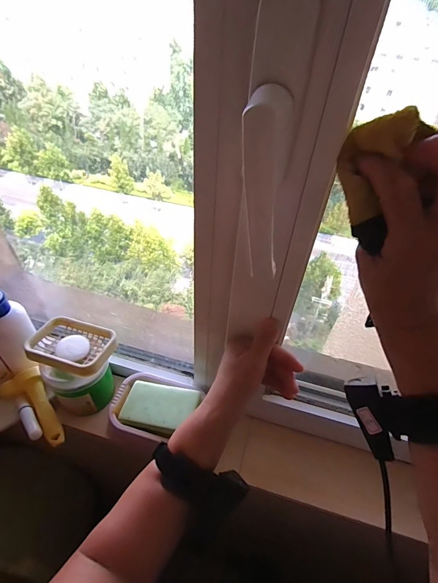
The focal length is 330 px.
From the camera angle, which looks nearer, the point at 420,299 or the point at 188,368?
the point at 420,299

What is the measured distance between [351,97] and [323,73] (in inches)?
0.94

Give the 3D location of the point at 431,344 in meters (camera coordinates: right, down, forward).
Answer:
(0.170, 0.042, 0.263)

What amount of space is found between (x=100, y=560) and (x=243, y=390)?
0.212 meters

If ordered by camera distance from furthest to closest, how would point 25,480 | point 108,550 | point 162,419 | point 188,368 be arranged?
point 25,480 → point 188,368 → point 162,419 → point 108,550

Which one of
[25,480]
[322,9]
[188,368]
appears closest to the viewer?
[322,9]

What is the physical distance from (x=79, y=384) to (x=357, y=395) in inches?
14.80

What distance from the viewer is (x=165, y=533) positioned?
1.119 feet

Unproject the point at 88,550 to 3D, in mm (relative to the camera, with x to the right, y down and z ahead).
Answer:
(-128, 255, 325)

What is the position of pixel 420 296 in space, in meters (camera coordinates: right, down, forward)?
(0.149, 0.004, 0.244)

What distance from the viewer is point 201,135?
26.9 centimetres

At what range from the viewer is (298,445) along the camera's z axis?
524mm

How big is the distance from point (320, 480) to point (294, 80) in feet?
1.690

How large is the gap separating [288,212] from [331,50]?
0.367 ft

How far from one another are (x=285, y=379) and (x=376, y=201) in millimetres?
231

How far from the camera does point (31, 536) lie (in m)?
0.582

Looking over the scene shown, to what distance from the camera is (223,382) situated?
375 millimetres

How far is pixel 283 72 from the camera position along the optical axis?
207 mm

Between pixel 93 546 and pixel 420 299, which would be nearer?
pixel 420 299

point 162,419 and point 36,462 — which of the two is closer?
point 162,419

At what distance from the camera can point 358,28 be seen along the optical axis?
0.630 ft

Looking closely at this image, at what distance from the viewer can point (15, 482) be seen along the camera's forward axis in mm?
642

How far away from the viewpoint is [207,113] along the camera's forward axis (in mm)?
257
